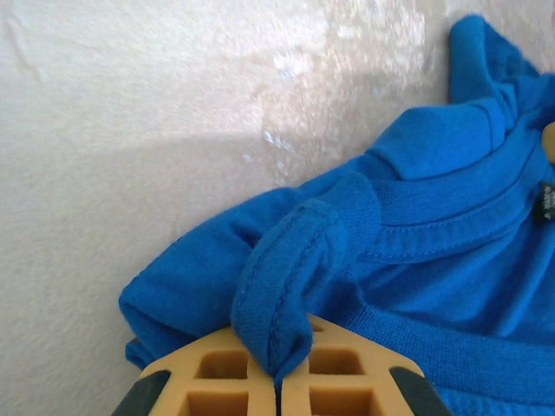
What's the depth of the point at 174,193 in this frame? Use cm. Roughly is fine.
I'd estimate 10 cm.
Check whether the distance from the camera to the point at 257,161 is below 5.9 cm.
Nope
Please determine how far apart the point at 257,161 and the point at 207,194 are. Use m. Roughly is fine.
It's about 0.02 m.
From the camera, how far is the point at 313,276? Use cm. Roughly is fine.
The camera is 8 cm from the point at 313,276.
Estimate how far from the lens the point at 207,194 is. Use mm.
I'd estimate 103 mm.
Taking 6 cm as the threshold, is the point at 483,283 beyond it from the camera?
Yep
